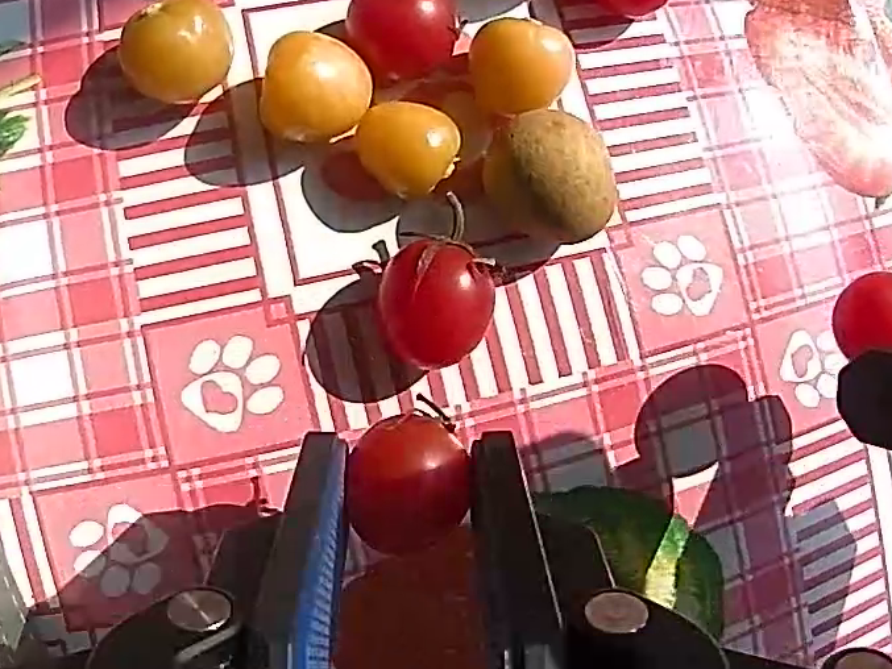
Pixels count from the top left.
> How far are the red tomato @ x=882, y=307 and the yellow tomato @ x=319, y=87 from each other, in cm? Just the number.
11.6
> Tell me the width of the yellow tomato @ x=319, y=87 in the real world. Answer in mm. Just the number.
21
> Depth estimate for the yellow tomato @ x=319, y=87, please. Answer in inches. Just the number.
5.9
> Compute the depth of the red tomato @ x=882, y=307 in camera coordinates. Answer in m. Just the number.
0.138
